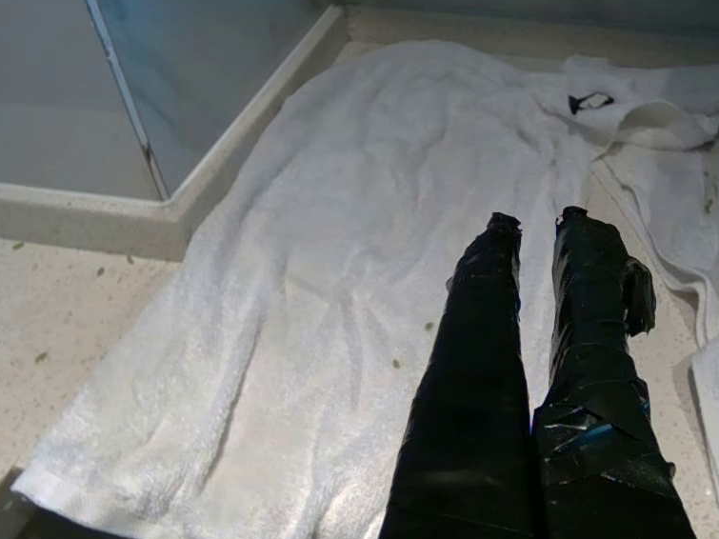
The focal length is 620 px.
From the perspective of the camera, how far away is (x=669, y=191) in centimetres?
51.0

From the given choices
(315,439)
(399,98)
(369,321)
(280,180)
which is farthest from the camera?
(399,98)

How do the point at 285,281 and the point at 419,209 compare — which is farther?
the point at 419,209

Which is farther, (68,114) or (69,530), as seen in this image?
(68,114)

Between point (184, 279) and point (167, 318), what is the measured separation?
0.105ft

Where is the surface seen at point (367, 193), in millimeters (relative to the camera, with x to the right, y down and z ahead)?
(7, -64, 547)

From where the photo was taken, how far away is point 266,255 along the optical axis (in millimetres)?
488

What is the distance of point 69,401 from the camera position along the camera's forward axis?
42.6 cm

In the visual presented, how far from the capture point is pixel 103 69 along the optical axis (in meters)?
0.420

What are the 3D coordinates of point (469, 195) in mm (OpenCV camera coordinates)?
(95, -63, 537)

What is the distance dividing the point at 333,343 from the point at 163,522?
5.67 inches

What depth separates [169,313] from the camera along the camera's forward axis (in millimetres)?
450

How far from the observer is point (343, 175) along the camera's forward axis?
567 millimetres

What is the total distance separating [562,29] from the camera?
2.355 feet

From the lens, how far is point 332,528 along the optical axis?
13.05 inches

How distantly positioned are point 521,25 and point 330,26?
223 millimetres

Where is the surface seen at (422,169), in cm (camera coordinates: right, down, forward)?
(5.8, -9.1, 57.2)

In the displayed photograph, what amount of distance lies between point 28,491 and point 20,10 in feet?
0.914

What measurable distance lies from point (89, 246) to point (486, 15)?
1.672ft

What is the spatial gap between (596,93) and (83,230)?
0.465m

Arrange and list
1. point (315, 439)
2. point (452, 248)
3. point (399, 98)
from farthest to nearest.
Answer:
1. point (399, 98)
2. point (452, 248)
3. point (315, 439)

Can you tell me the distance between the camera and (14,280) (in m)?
0.510

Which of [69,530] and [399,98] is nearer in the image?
[69,530]
